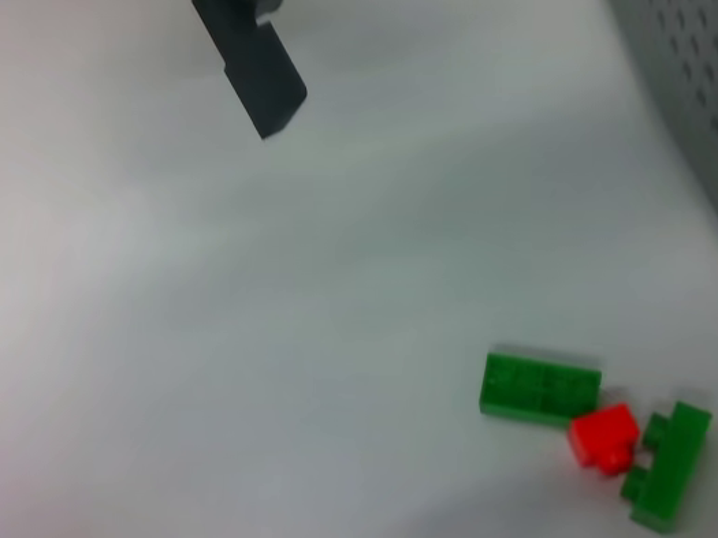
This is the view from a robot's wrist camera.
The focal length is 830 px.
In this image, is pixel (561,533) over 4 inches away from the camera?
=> Yes.
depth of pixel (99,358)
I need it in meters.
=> 0.27 meters.
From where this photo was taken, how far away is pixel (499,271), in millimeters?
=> 260 millimeters.
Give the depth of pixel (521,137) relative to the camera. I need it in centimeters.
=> 28 centimeters.
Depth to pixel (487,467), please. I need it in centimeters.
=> 23 centimeters.
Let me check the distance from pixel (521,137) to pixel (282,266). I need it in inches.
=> 4 inches.
